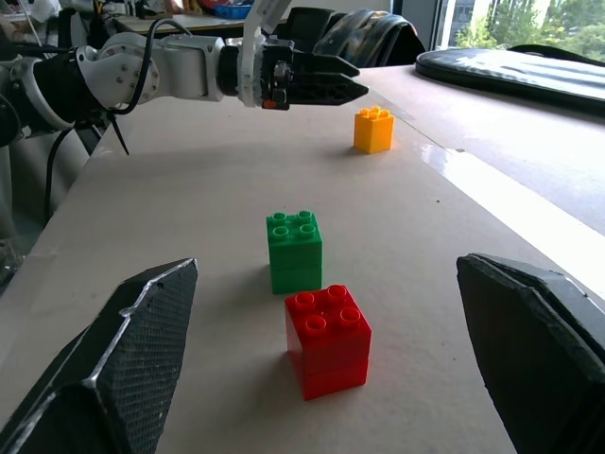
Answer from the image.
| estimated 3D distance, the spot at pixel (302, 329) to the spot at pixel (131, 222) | 20.3 centimeters |
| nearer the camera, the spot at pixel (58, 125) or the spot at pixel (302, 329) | The spot at pixel (302, 329) |
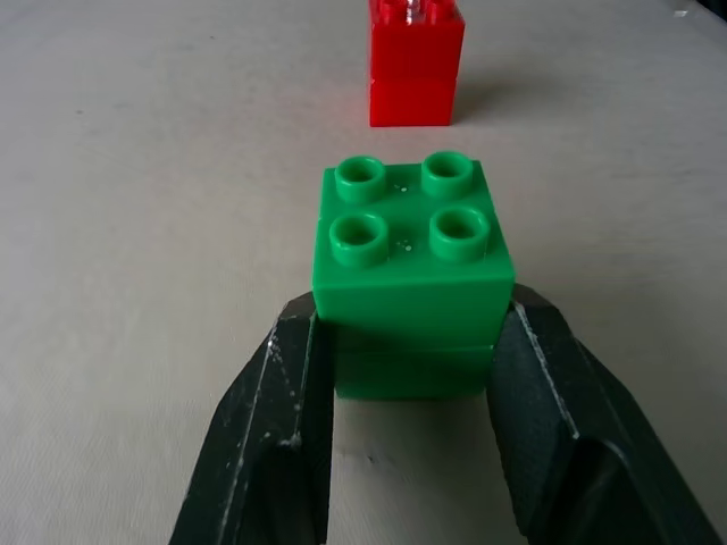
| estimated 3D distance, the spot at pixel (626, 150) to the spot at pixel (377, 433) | 12.9 centimeters |
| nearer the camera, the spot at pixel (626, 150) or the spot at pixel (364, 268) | The spot at pixel (364, 268) |
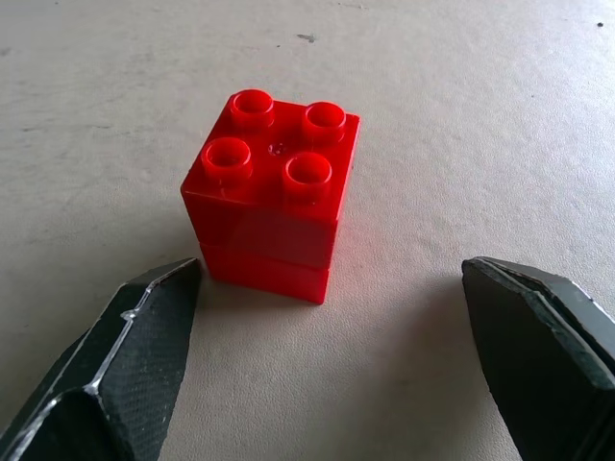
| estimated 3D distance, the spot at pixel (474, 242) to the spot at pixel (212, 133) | 7.7 centimeters |
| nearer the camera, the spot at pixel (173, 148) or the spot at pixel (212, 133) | The spot at pixel (212, 133) |
